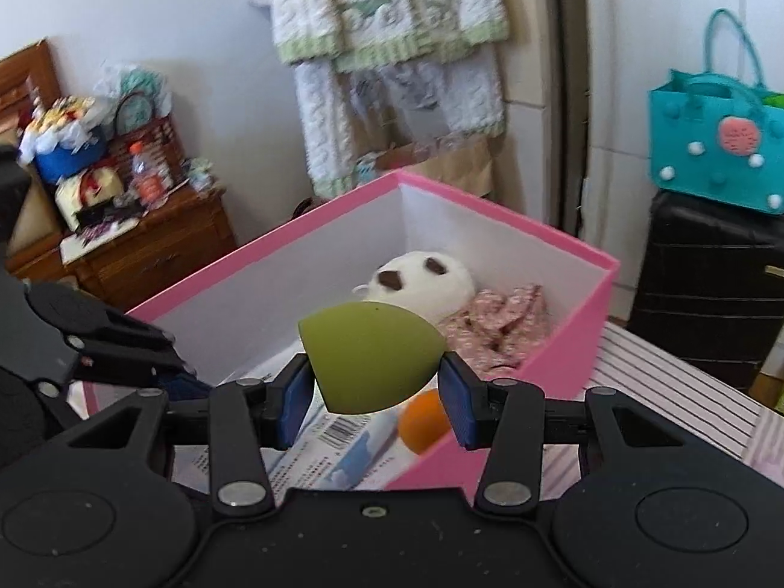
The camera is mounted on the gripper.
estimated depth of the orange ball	265 mm
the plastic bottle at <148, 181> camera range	1029 mm
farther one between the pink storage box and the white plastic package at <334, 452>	the pink storage box
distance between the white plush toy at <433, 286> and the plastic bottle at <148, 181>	965 mm
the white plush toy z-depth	320 mm
